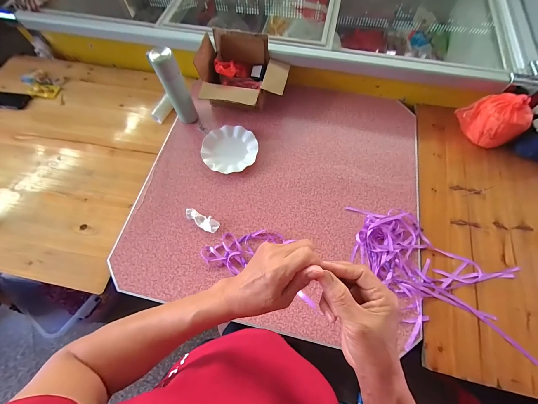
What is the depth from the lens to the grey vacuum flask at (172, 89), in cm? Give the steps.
Opposite edges: (156, 47), (162, 121)
Real span across the view ≈ 23.2 cm
Span in pixels = √((162 − 156)² + (121 − 47)²) = 74 px
Focal length ≈ 240 px
Distance from the camera = focal length × real span ÷ span in pixels = 240 × 23.2 ÷ 74 = 75.2 cm
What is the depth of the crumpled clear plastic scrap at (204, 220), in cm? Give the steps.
Opposite edges: (185, 209), (218, 228)
Real span across the view ≈ 11.4 cm
Span in pixels = √((218 − 185)² + (228 − 209)²) = 38 px
Distance from the camera = focal length × real span ÷ span in pixels = 240 × 11.4 ÷ 38 = 72.0 cm
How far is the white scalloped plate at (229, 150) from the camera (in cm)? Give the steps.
Opposite edges: (200, 150), (258, 149)
Real span across the view ≈ 19.5 cm
Span in pixels = √((258 − 200)² + (150 − 149)²) = 58 px
Distance from the camera = focal length × real span ÷ span in pixels = 240 × 19.5 ÷ 58 = 80.7 cm
